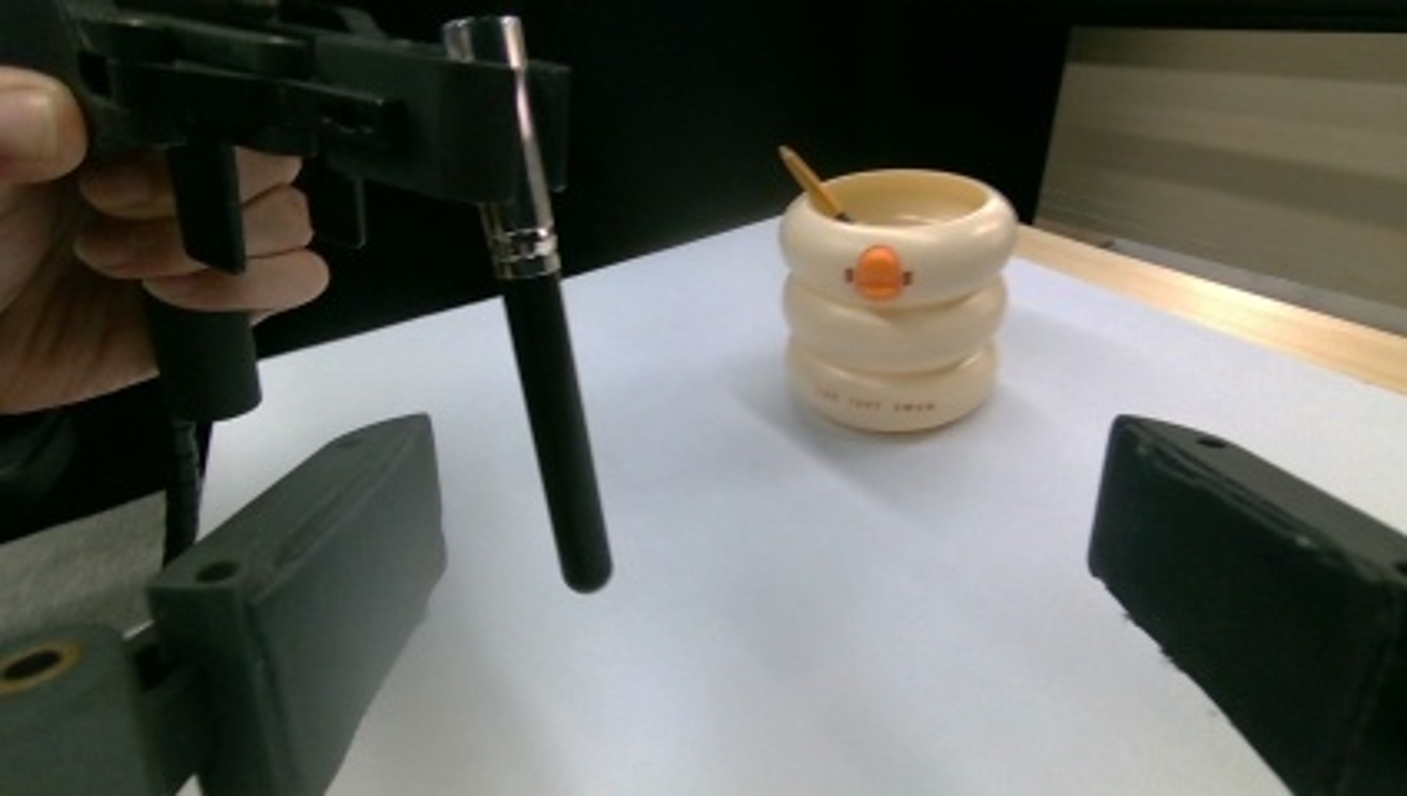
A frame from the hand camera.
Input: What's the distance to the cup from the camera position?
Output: 11.2 inches
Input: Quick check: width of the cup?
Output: 3.8 inches
